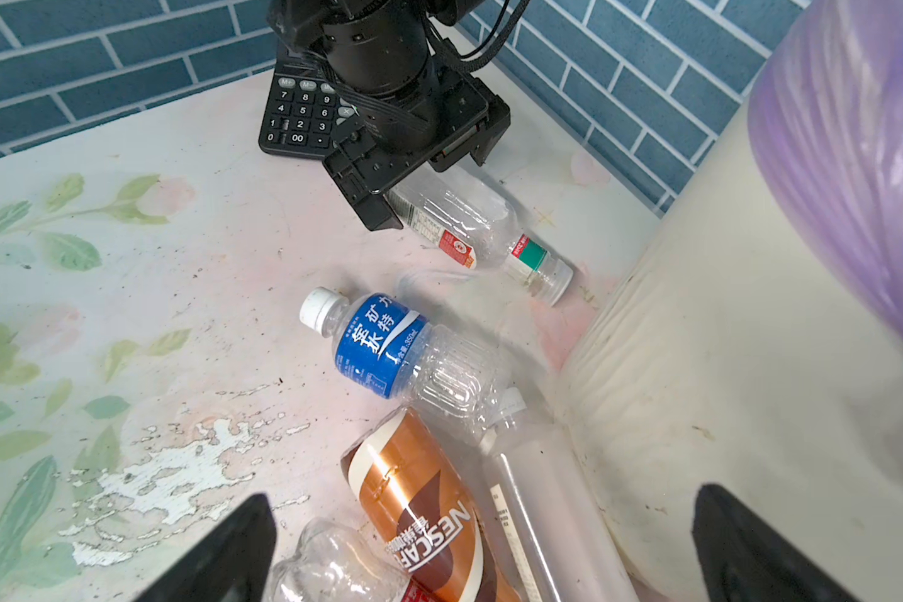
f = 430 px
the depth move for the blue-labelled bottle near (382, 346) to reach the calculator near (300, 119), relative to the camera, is farther
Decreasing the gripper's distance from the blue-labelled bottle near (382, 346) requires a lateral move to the left.
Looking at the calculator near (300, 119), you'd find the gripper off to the right in this shot.
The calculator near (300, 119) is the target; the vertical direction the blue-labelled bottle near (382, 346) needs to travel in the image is up.
